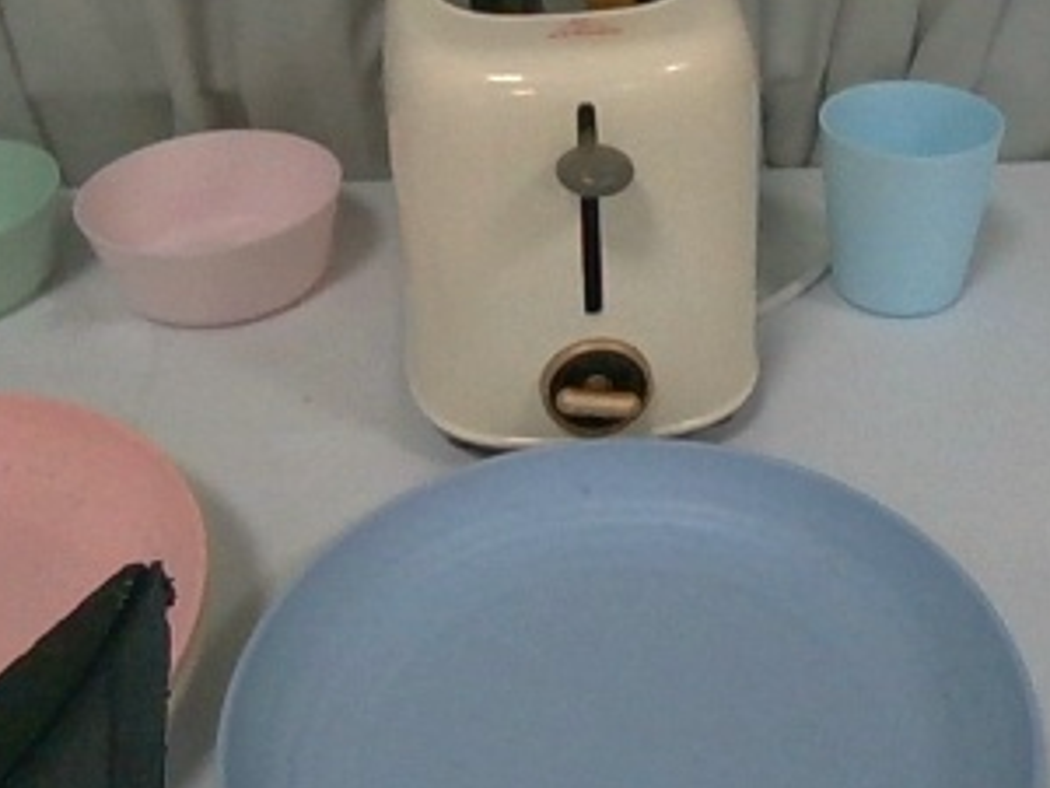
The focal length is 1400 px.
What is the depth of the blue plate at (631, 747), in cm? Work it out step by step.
Real size: about 22.0 cm
Edges: (222, 761), (1037, 761)
Apparent size = 1037 - 222 = 815 px
Depth = focal length * real size / apparent size = 1400 * 22.0 / 815 = 37.8 cm
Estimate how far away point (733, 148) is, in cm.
47.6
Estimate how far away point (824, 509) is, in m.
0.460
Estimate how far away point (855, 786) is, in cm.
38.6
